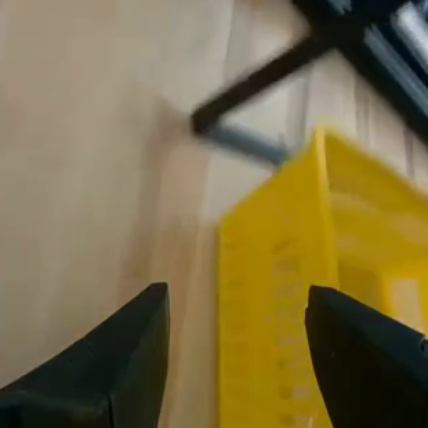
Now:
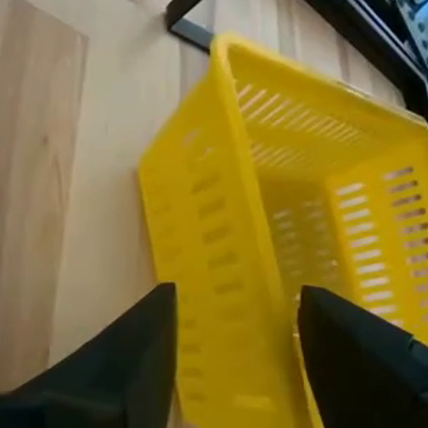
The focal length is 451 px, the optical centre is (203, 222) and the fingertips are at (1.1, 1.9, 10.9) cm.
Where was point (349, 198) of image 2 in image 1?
[405, 290]
